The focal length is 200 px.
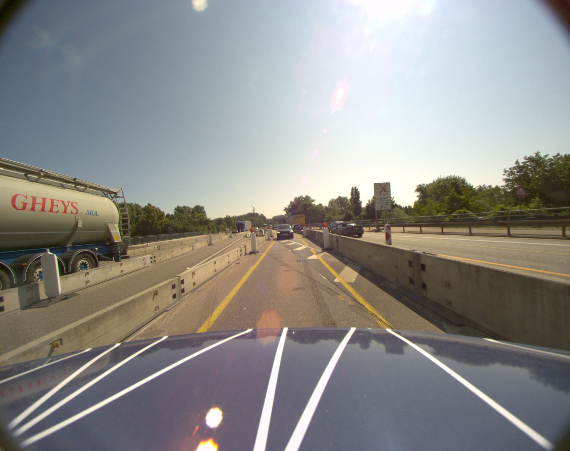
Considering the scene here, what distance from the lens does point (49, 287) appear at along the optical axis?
4883 mm

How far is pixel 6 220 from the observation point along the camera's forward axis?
516 centimetres

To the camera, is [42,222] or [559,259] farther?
[559,259]

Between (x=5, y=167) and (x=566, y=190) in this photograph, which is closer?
(x=5, y=167)

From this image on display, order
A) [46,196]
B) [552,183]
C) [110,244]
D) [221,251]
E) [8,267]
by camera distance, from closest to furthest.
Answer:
1. [8,267]
2. [46,196]
3. [110,244]
4. [221,251]
5. [552,183]

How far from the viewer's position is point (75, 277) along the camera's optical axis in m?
6.92

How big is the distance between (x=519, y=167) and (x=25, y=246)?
114ft

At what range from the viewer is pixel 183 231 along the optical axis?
58851 mm

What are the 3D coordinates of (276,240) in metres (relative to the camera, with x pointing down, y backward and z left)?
(1.42, -23.07, 1.08)

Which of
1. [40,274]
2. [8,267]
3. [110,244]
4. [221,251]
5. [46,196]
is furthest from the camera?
[221,251]

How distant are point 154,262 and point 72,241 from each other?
3270 mm

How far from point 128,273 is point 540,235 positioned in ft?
67.7

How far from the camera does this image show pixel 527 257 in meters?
7.02

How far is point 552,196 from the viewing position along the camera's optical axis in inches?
689

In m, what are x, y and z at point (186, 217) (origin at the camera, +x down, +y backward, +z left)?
(-3.61, -73.50, 36.64)

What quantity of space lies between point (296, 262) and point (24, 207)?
8.79m

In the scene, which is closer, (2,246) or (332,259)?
(2,246)

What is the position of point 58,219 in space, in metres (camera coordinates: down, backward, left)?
(-0.28, -6.48, 7.37)

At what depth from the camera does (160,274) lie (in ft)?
26.2

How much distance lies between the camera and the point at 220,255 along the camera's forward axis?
12326mm

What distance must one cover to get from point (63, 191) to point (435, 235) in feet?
71.2

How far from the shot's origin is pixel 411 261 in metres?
7.77

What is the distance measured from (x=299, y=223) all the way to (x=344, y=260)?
4325cm
